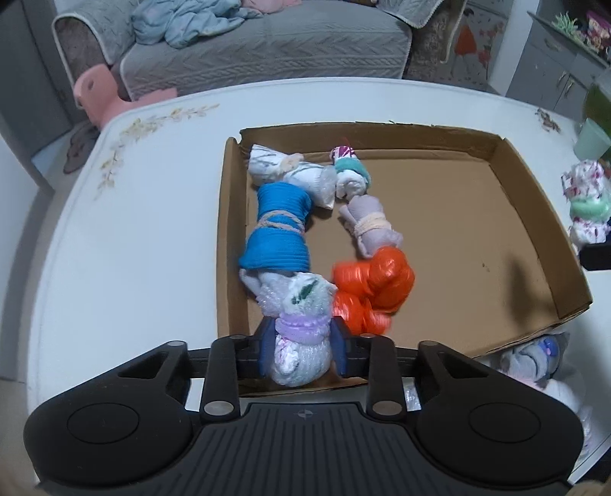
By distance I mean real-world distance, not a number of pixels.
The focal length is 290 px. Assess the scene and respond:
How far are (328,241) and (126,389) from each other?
19.4cm

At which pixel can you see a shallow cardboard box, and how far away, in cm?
[451,214], 25.5 cm

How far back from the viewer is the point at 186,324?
200 mm

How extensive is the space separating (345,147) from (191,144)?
182 millimetres

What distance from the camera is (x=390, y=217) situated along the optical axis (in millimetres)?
249

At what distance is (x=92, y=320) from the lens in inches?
7.64

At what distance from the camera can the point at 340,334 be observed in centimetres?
12.2

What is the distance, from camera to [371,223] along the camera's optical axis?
0.690 ft

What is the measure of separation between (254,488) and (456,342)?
19.6cm

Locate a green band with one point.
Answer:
[588,204]

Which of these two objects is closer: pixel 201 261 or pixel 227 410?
pixel 227 410

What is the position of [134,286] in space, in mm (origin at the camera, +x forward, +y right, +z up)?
(210, -162, -14)

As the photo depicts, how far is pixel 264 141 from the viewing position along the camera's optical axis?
0.254 m

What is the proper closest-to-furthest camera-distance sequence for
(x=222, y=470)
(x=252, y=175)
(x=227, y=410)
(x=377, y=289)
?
(x=222, y=470) → (x=227, y=410) → (x=377, y=289) → (x=252, y=175)

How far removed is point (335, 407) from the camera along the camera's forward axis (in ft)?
0.211

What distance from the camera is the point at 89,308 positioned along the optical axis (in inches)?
7.82

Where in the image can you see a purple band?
(302, 328)

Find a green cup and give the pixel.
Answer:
(592,139)

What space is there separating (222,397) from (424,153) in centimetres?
30.5

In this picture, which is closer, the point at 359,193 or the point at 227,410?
the point at 227,410

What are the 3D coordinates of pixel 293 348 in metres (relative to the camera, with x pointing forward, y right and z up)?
(0.132, -0.012, -0.037)
